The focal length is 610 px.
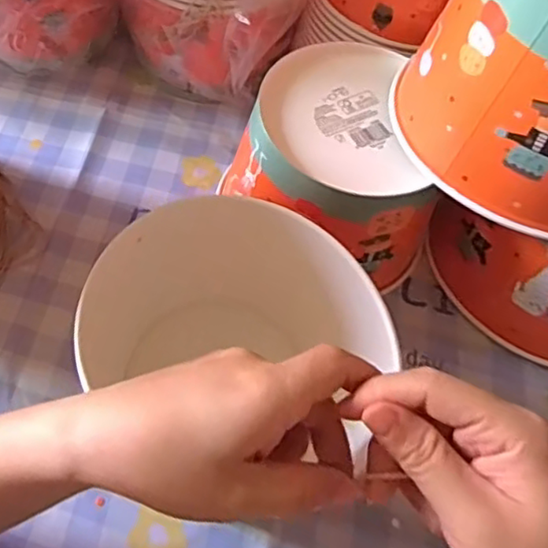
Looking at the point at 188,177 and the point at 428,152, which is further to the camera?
the point at 188,177

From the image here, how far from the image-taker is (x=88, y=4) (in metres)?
0.475

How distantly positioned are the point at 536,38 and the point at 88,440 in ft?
0.870

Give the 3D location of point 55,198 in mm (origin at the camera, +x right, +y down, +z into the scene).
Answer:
(-187, -63, 501)

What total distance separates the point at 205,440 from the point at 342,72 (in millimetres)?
288

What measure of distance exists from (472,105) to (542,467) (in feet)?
0.575

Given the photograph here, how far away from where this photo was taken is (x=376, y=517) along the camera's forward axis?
1.476ft

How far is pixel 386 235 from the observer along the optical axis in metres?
0.431

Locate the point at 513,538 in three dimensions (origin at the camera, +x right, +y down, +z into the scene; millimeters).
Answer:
(79, 87, 265)

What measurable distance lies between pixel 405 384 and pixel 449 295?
25.5cm

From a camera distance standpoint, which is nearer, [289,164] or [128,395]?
[128,395]

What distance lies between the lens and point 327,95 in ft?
1.402

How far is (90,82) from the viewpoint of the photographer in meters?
0.555

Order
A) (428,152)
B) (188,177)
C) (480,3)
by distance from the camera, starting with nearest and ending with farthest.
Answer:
(480,3) < (428,152) < (188,177)

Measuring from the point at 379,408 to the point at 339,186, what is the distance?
0.511ft

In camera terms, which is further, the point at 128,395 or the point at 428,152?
the point at 428,152

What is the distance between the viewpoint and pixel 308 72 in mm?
431

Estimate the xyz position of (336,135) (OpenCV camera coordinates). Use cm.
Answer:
(4.1, -9.4, 41.4)

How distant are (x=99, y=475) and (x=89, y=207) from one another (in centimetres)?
29.6

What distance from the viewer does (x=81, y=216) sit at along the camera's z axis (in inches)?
19.68

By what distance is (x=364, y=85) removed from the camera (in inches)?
17.13

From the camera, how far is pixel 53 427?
263 mm

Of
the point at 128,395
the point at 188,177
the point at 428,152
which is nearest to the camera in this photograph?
the point at 128,395
